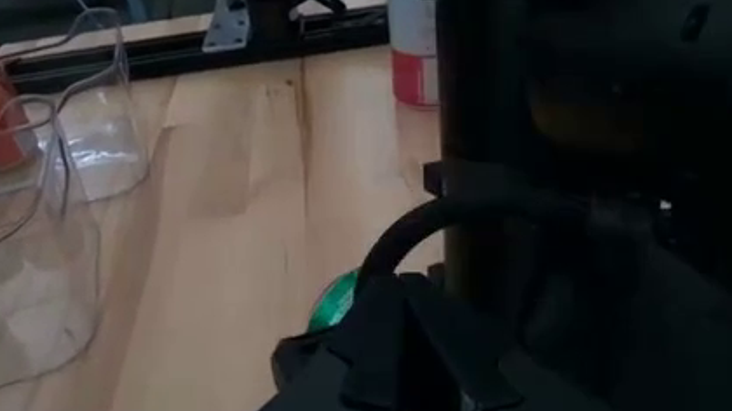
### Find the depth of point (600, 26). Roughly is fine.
12 cm from the camera.

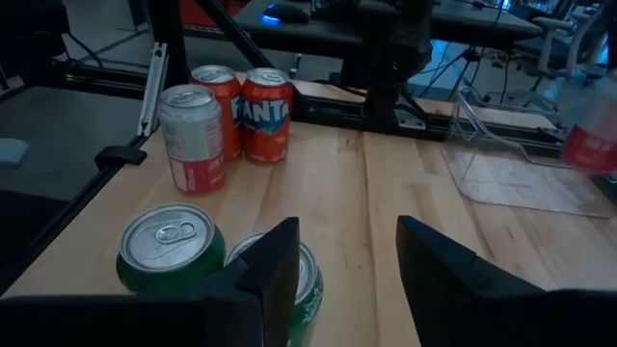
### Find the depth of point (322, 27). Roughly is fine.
86 cm from the camera.

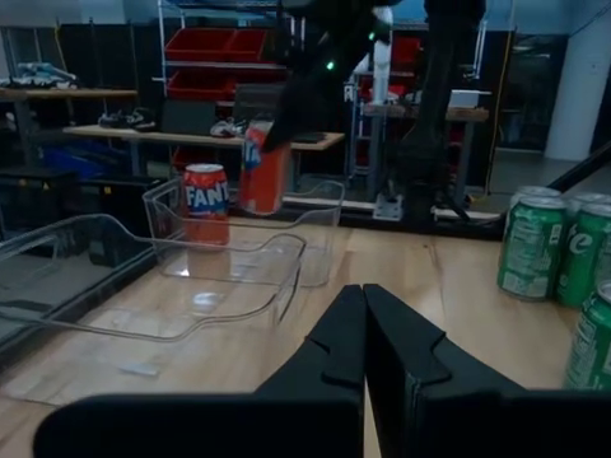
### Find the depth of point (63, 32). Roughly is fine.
432 cm from the camera.

